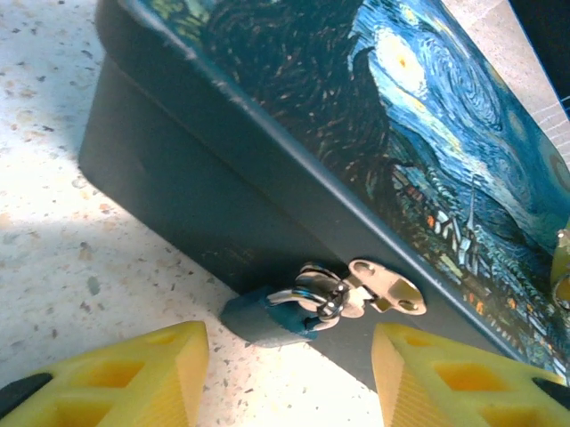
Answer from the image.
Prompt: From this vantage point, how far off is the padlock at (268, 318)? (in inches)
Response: 4.0 inches

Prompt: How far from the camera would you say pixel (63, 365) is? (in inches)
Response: 2.6 inches

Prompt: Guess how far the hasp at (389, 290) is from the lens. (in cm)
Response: 8.0 centimeters

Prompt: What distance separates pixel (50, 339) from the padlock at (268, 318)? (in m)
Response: 0.060 meters

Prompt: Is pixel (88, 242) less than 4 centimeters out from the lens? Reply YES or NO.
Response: NO

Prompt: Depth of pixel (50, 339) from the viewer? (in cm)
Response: 9.4 centimeters

